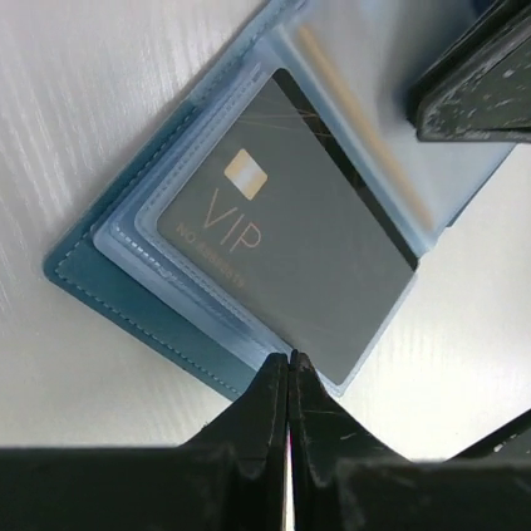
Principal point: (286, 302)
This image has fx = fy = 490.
Find the dark grey VIP card in the camera frame (x right, y down, z forward) and report its coordinates in inches. -> (-0.1, -1.0, 5.7)
